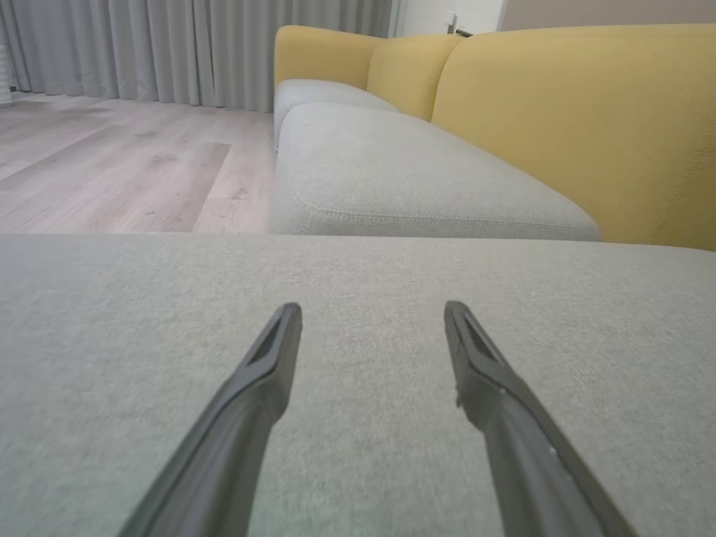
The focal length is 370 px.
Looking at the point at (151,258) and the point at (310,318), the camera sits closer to the point at (310,318).
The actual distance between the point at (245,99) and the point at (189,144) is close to 146.5 cm.
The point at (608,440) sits 15.5 cm from the camera.
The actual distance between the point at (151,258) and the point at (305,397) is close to 17.4 cm.
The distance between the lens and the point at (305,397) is 16.0 cm.
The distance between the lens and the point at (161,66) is 302.2 cm.
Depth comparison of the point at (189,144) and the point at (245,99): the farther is the point at (245,99).
